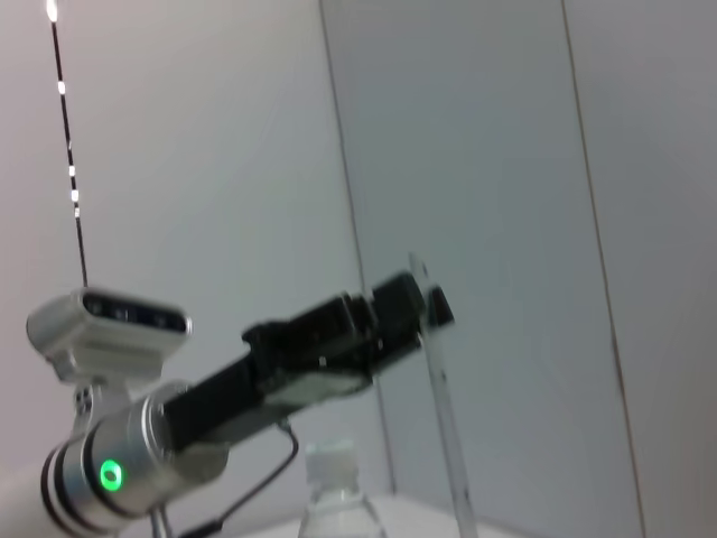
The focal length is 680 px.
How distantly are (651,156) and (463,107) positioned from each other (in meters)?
0.236

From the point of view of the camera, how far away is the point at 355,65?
2.953ft

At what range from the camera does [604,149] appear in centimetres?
57.9

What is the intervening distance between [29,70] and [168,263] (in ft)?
0.909

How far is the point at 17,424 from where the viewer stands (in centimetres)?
76.9

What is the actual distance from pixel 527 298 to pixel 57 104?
0.592 meters

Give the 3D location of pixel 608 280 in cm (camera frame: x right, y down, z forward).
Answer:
(21.0, 0.9, 59.0)

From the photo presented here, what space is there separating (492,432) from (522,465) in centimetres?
5.0

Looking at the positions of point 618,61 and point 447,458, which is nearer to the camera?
point 618,61

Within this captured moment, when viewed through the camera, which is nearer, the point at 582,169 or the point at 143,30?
the point at 582,169

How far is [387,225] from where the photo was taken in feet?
2.874

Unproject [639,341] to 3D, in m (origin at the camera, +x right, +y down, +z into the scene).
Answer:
(0.228, 0.059, 0.569)

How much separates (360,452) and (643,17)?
2.064 ft

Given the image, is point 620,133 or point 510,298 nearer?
point 620,133

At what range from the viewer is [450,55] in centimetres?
73.6

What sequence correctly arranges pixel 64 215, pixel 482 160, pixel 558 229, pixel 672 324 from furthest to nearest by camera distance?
pixel 64 215, pixel 482 160, pixel 558 229, pixel 672 324

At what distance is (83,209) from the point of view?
819mm

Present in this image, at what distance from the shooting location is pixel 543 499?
0.682m

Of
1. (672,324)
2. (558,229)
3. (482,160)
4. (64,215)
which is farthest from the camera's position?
(64,215)

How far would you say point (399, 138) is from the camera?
834 mm

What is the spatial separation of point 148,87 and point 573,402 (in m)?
0.626

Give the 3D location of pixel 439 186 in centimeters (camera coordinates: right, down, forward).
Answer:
(8.4, -9.6, 77.4)

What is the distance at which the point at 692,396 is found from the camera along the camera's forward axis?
20.95 inches
